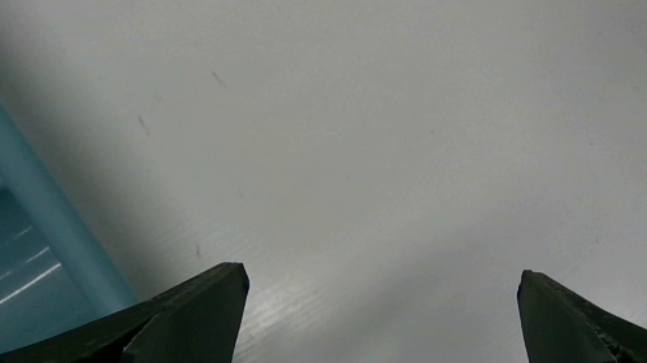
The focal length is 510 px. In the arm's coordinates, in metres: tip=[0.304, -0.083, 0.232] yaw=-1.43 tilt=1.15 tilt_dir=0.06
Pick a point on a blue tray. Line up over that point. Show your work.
Blue tray: at (49, 211)
Where the gripper would land: (336, 324)
Error right in the image ≈ -0.156 m
Error up in the image ≈ 0.047 m
Image right, in the arm's axes = (cos(yaw), sin(yaw)) = (cos(-1.43), sin(-1.43)) = (0.140, -0.990)
Image up, in the arm's axes = (-sin(yaw), cos(yaw)) = (0.990, 0.140)
Move = error right × image right + error up × image up = -0.156 × (0.140, -0.990) + 0.047 × (0.990, 0.140) = (0.025, 0.161) m
Target = tip + move = (0.304, -0.083) + (0.025, 0.161) = (0.329, 0.078) m
Distance to move = √(0.025² + 0.161²) = 0.163 m
Lined up already (within 0.02 m)? 0.163 ≥ 0.02, so no
